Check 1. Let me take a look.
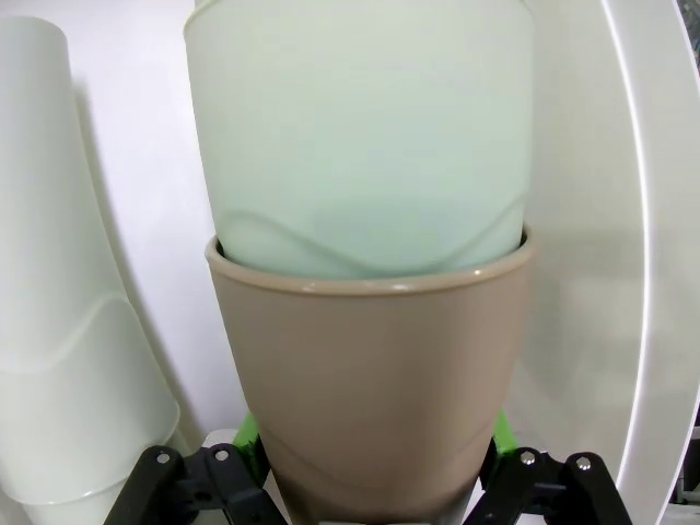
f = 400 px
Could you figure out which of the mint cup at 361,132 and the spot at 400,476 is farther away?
The spot at 400,476 is farther.

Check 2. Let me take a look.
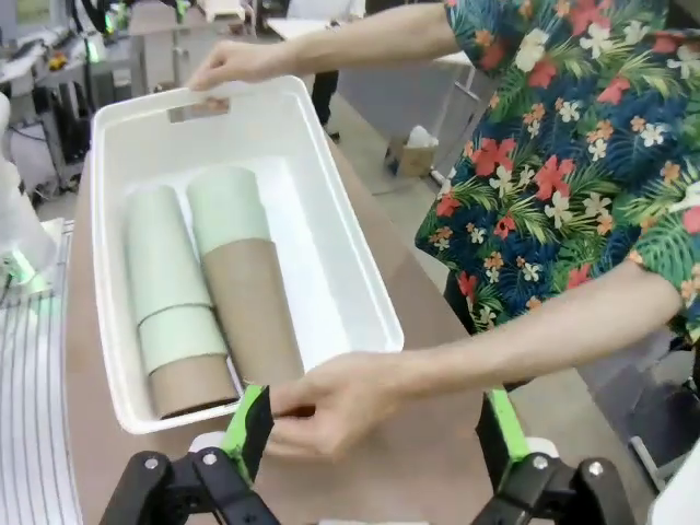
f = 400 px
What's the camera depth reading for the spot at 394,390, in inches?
11.6 inches.

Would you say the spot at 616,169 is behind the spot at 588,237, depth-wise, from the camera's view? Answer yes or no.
No.

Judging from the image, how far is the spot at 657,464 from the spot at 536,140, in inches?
Roughly 73.5 inches in a straight line.

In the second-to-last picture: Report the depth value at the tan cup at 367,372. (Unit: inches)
Approximately 2.6 inches.

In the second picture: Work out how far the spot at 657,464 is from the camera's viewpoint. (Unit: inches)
Maybe 52.4 inches.

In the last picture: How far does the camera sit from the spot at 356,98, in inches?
127.3 inches, roughly.

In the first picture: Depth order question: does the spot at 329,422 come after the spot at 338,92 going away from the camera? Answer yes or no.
Yes.

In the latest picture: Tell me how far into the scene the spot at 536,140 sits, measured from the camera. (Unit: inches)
It's about 19.4 inches away.

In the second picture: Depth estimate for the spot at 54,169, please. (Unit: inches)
Depth: 73.2 inches.

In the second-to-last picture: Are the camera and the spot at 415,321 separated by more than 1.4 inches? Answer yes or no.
Yes.

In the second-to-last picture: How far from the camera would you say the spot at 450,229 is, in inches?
Depth: 2.5 inches.

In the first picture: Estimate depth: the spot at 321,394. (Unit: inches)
The spot at 321,394 sits about 2.7 inches away.

